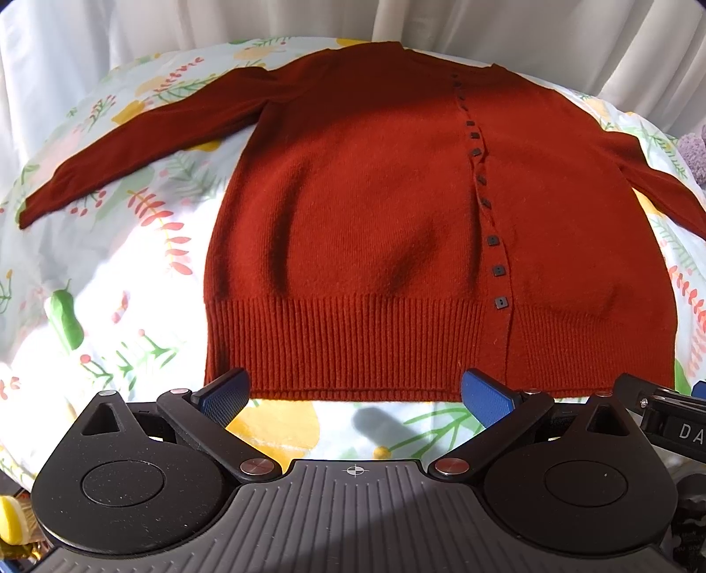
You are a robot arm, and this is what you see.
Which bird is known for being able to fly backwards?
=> The hummingbird is known for being able to fly backwards.
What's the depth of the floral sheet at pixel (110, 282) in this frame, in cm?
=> Roughly 24.0 centimetres.
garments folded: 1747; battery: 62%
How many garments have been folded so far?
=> So far, 1747 garments have been folded.
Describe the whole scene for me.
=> A rust-red knitted cardigan lies spread out on a white fabric printed with leaves, berries and yellow shapes. Pale curtain-like fabric hangs behind it, and a dark gripper with two blue-padded fingers reaches in from the bottom of the view.
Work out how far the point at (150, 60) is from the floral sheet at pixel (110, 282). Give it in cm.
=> Roughly 55.1 centimetres.
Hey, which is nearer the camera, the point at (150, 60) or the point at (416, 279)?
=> The point at (416, 279).
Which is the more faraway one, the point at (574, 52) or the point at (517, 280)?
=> The point at (574, 52).
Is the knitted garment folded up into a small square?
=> No, it's spread out.
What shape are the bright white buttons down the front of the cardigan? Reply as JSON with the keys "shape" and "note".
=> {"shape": "square", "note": "The buttons are dark, not bright white."}
